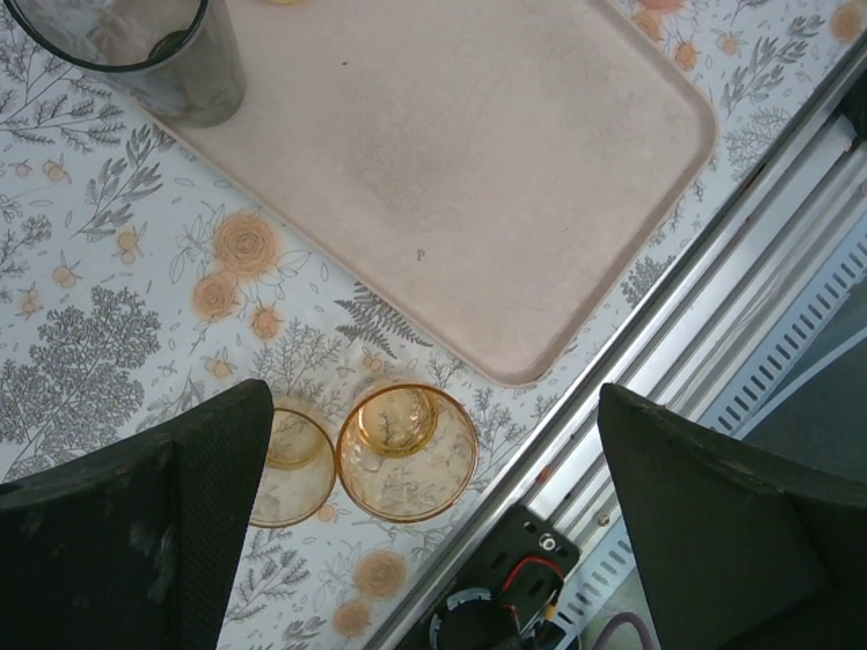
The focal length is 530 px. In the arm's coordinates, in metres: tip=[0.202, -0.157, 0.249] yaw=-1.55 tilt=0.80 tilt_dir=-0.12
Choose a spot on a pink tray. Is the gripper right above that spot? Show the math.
Pink tray: pixel (447, 178)
Going straight down, the gripper lands at: (389, 327)
Gap right in the image: about 0.042 m
Gap up in the image: about 0.108 m
Image right, in the arm's axes = (cos(yaw), sin(yaw)) = (cos(-1.55), sin(-1.55)) = (0.021, -1.000)
Image up, in the arm's axes = (-sin(yaw), cos(yaw)) = (1.000, 0.021)
Move = gap right * image right + gap up * image up = 0.042 * (0.021, -1.000) + 0.108 * (1.000, 0.021) = (0.109, -0.040) m
New position = tip + move = (0.202, -0.157) + (0.109, -0.040) = (0.311, -0.197) m
Length of the move = sqrt(0.109^2 + (-0.040)^2) = 0.116 m
Lined up (within 0.02 m)? 0.116 >= 0.02, so no
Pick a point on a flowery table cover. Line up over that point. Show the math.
Flowery table cover: pixel (110, 312)
Going straight down, the gripper lands at: (389, 327)
Gap right in the image: about -0.191 m
Gap up in the image: about 0.013 m
Image right, in the arm's axes = (cos(yaw), sin(yaw)) = (cos(-1.55), sin(-1.55)) = (0.021, -1.000)
Image up, in the arm's axes = (-sin(yaw), cos(yaw)) = (1.000, 0.021)
Move = gap right * image right + gap up * image up = -0.191 * (0.021, -1.000) + 0.013 * (1.000, 0.021) = (0.009, 0.191) m
New position = tip + move = (0.202, -0.157) + (0.009, 0.191) = (0.211, 0.034) m
Length of the move = sqrt(0.009^2 + 0.191^2) = 0.191 m
Already lined up (within 0.02 m)? 0.191 >= 0.02, so no
